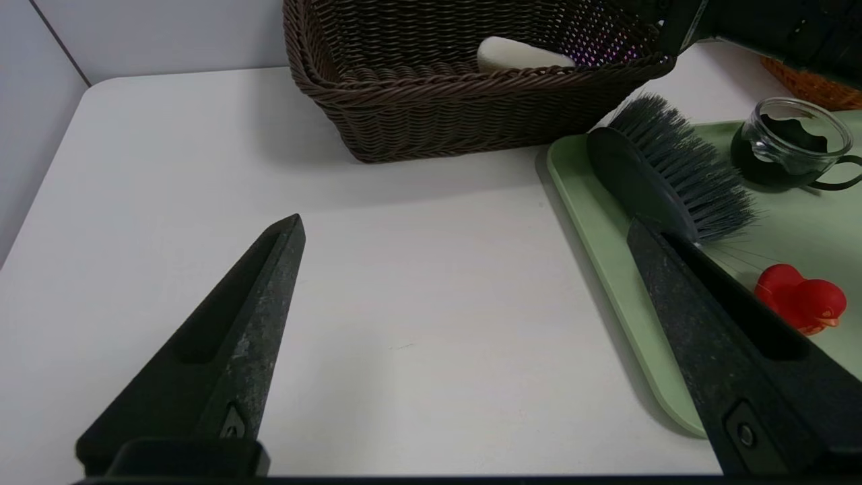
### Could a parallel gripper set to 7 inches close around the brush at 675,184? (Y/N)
Y

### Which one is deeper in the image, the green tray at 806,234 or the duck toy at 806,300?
The more distant is the green tray.

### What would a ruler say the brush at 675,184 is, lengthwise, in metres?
I'd guess 0.132 metres.

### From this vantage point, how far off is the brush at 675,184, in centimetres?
I'd estimate 32.7 centimetres.

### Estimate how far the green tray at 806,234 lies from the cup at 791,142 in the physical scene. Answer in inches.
~3.4 inches

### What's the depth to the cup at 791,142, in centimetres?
37.8 centimetres.

